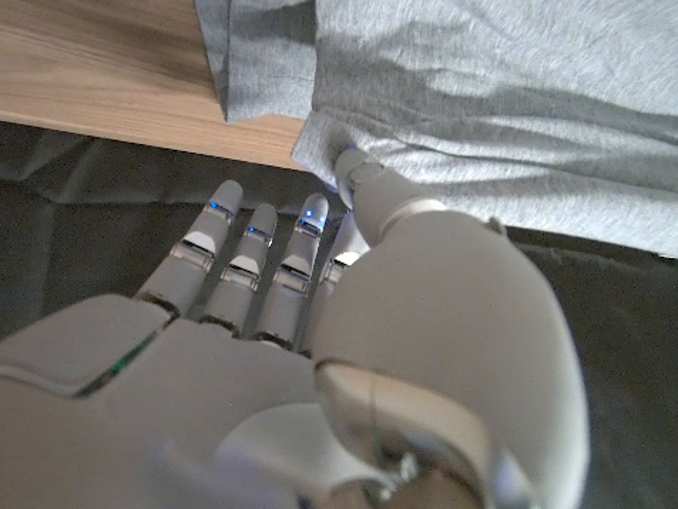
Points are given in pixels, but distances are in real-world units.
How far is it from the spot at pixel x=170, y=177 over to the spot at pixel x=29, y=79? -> Looks like 115 millimeters.
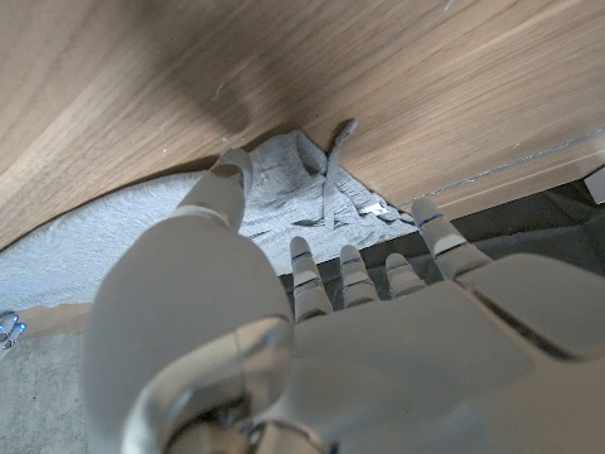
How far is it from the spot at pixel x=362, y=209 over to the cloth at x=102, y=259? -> Looks like 275 millimeters.
